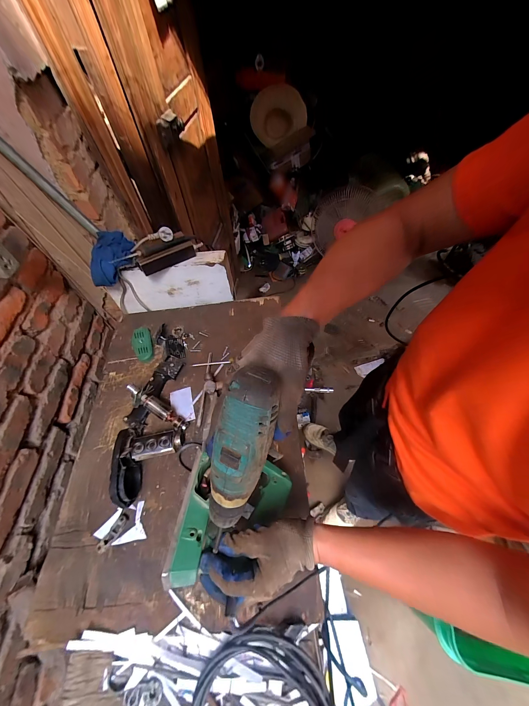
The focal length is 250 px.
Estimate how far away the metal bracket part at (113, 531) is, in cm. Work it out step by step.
Edge pixels: (129, 511), (98, 551)
Real span: about 9.2 cm
Apparent span = sqrt((129 - 98)^2 + (551 - 511)^2) = 51 px
Distance = focal length * real span / apparent span = 250 * 9.2 / 51 = 45.1 cm
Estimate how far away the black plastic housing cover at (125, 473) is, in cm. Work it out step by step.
Edge pixels: (128, 428), (121, 508)
Real span: about 15.3 cm
Apparent span = sqrt((128 - 121)^2 + (508 - 428)^2) = 80 px
Distance = focal length * real span / apparent span = 250 * 15.3 / 80 = 47.8 cm
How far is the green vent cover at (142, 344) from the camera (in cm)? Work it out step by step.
Edge pixels: (139, 327), (145, 362)
Real span: about 9.4 cm
Apparent span = sqrt((145 - 139)^2 + (362 - 327)^2) = 36 px
Distance = focal length * real span / apparent span = 250 * 9.4 / 36 = 65.3 cm
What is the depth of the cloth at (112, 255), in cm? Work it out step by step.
Edge pixels: (112, 231), (112, 286)
Real span: about 14.7 cm
Apparent span = 286 - 231 = 55 px
Distance = focal length * real span / apparent span = 250 * 14.7 / 55 = 66.8 cm
